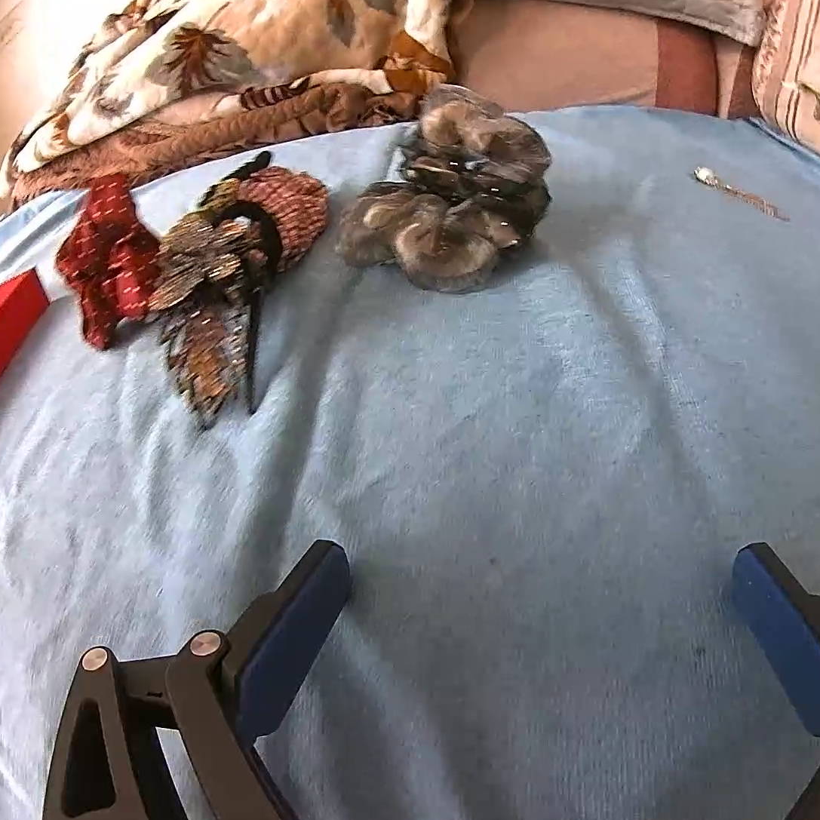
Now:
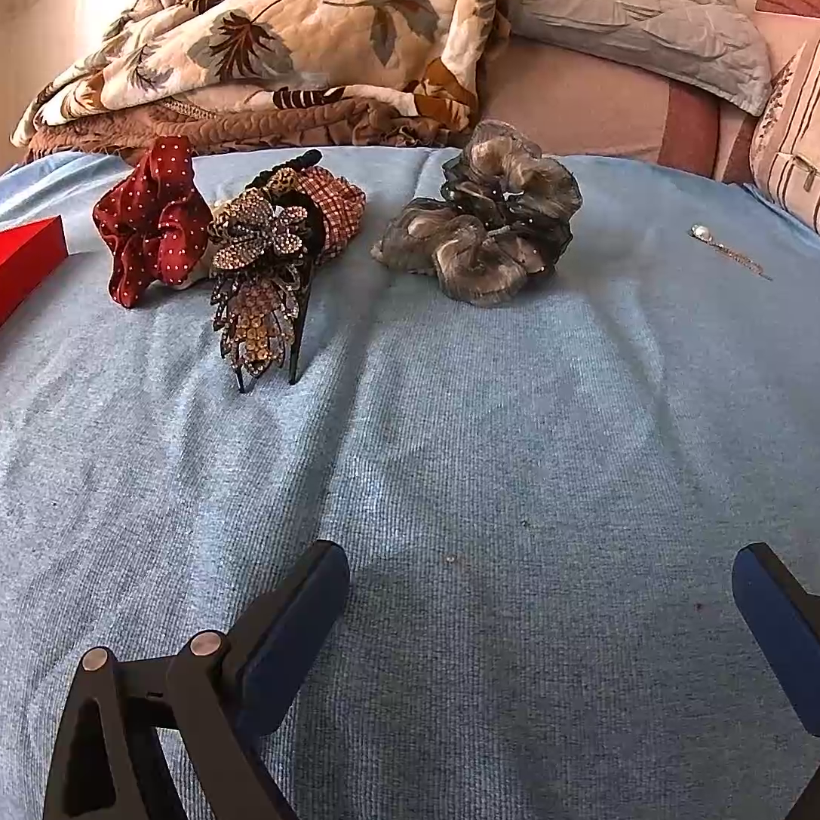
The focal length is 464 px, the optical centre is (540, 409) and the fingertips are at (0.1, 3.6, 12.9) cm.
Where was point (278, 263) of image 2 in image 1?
[220, 288]
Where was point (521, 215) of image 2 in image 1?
[484, 184]
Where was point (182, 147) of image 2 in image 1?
[122, 182]
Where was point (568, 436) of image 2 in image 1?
[546, 446]
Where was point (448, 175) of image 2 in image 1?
[405, 152]
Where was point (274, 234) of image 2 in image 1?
[211, 258]
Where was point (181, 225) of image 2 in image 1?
[131, 262]
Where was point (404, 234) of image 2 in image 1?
[360, 227]
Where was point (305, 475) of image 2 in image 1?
[258, 523]
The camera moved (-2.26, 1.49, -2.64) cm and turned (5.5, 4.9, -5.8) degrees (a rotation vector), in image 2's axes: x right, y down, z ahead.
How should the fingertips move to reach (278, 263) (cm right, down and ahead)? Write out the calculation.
In image 1: (220, 288)
Lens distortion: too large to triangulate
Estimated depth ≈ 15.8 cm
Right of the camera ≈ -10.5 cm
Down from the camera ≈ -5.8 cm
From the fingertips = (right, down, depth) - fingertips = (-10.5, -5.8, 15.8) - (0.1, 3.6, 12.9) = (-10.6, -9.4, 2.9) cm
Between the fingers? no
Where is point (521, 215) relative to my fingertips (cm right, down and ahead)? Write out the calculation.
In image 1: (484, 184)
Lens distortion: noticeable, but triangulation still works here
Without the rotation = (484, 184) rotated by (-5.5, -4.9, 5.8) degrees = (467, 228)
Shift in x = 467 - 521 = -54 px
Pixels from centre = 467 - 540 = -73 px
Depth = (focal length × move right - pixels from centre × move ahead) / shift = (464 × (-2.26) - (-73) × (-2.64)) / (-54) = (-1048.64 - 192.72) / (-54) = -1241.36 / (-54) = 23.0 cm
Right of the camera ≈ -1.0 cm
Down from the camera ≈ -10.3 cm
From the fingertips = (right, down, depth) - fingertips = (-1.0, -10.3, 23.0) - (0.1, 3.6, 12.9) = (-1.1, -13.9, 10.1) cm
Between the fingers? no
